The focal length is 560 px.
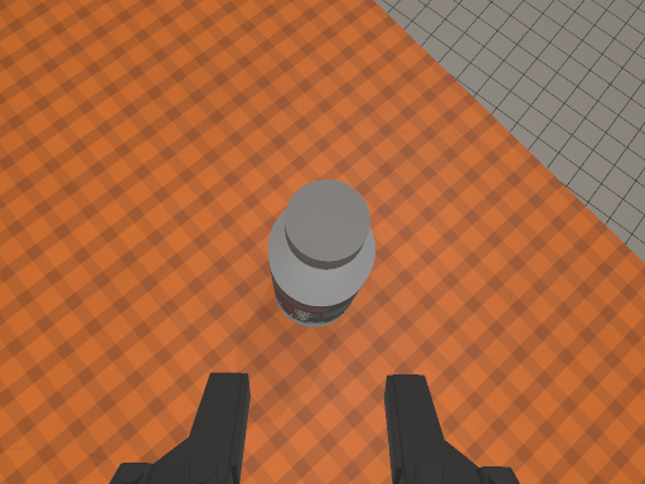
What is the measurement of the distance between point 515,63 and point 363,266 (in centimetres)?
22.1

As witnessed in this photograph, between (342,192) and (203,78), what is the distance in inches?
7.60

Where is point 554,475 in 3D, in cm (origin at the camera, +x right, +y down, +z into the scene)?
(12.5, 12.5, 29.9)

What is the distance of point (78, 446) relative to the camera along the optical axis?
0.953ft

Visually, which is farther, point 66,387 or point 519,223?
point 519,223

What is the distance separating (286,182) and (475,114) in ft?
0.42

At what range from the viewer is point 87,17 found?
35.8 cm

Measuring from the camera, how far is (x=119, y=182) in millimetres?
329

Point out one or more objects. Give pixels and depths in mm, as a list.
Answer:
- bottle [321, 250]: 191 mm

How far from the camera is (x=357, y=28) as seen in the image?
366 mm

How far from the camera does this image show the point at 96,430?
293 millimetres

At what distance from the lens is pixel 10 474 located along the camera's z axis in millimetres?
285

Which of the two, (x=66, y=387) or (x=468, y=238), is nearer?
(x=66, y=387)

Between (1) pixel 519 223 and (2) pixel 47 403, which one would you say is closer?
(2) pixel 47 403

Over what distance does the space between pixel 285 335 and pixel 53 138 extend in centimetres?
18.3

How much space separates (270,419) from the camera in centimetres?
29.9

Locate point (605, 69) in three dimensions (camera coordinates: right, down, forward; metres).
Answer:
(0.186, -0.113, 0.367)

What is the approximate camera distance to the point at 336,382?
1.003ft
